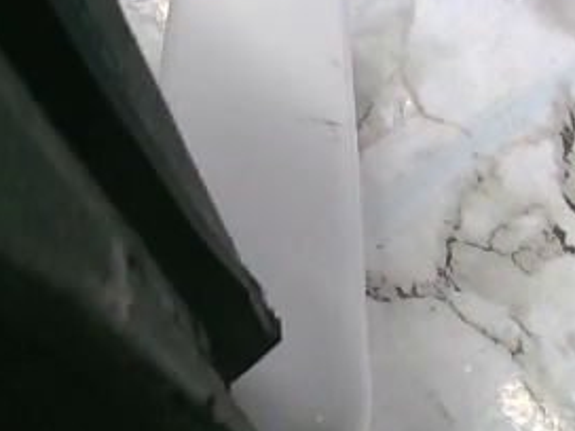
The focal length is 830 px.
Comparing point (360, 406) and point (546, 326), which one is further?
point (546, 326)

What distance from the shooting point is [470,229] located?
0.17 metres

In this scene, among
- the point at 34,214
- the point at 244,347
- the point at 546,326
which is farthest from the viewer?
the point at 546,326

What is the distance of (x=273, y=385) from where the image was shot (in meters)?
0.09

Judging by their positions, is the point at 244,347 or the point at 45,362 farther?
the point at 244,347

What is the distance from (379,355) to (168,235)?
11.1 cm

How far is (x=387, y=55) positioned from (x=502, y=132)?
0.092ft

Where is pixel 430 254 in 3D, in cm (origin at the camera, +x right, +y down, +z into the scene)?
(2.9, 0.8, 16.8)

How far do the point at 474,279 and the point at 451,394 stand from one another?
0.02 meters

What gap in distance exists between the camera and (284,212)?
0.339 feet

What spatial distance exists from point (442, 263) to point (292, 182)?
7.1 centimetres

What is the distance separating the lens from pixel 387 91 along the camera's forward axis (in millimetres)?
174

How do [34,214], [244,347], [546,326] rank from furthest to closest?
1. [546,326]
2. [244,347]
3. [34,214]

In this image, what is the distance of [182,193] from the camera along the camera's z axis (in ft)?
0.20

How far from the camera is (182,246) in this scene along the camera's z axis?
63 millimetres

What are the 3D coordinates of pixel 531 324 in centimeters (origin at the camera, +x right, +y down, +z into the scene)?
(4.9, 2.2, 16.4)

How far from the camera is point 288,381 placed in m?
0.09

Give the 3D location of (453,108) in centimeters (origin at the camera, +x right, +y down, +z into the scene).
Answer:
(3.4, -2.1, 17.3)

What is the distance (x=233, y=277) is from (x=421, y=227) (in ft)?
0.35

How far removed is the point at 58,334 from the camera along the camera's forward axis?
4.1 centimetres

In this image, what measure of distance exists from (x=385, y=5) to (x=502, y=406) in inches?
3.37

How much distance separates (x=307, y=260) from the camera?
100mm

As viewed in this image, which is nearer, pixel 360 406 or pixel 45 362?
pixel 45 362
